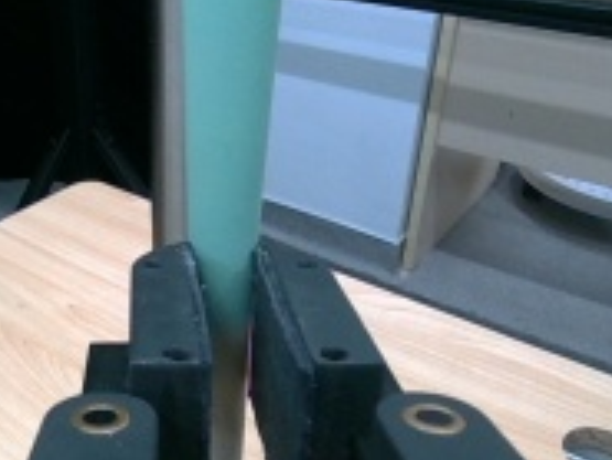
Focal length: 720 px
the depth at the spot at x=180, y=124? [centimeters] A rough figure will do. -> 16 centimeters or so.
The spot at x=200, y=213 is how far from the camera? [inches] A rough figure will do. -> Its depth is about 4 inches.
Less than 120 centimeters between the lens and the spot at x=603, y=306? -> No.
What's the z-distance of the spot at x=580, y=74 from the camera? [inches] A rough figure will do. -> Somewhere near 59 inches.
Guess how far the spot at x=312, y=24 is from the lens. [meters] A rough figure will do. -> About 1.65 meters from the camera.
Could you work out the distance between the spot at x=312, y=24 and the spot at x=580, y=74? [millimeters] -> It comes to 545 millimeters.
